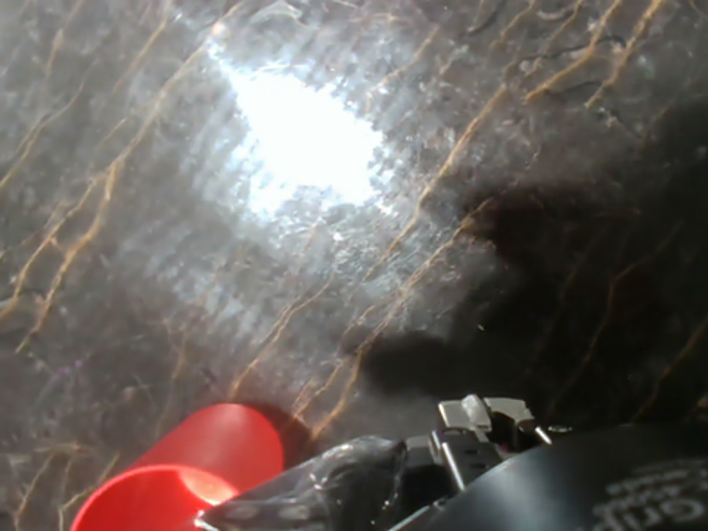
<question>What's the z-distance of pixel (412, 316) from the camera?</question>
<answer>0.325 m</answer>
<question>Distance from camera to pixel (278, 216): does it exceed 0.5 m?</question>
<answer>No</answer>
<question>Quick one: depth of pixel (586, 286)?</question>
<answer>0.320 m</answer>
